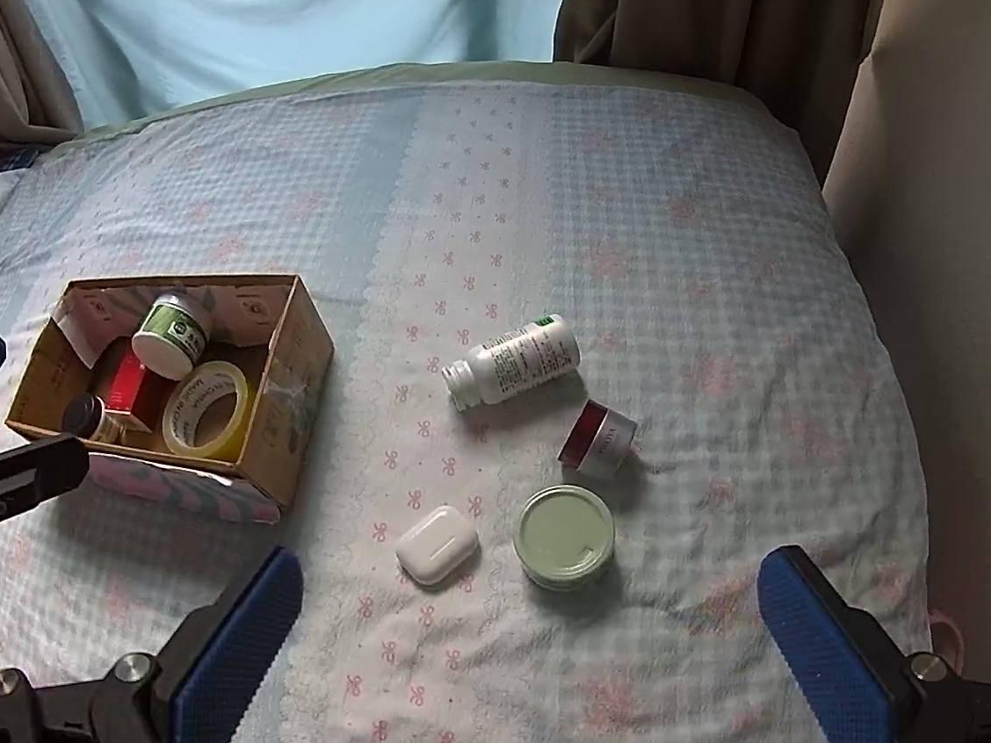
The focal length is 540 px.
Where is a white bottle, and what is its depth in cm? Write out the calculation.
Pixel: (533, 354)
Endpoints: (449, 391), (573, 336)
Apparent span = √((573 − 449)² + (391 − 336)²) = 136 px
Physical span ≈ 10.6 cm
Distance from the camera = focal length × physical span / apparent span = 540 × 10.6 / 136 = 42.1 cm
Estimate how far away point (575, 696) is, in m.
0.325
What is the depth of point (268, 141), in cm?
64.6
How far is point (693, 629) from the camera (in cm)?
34.5
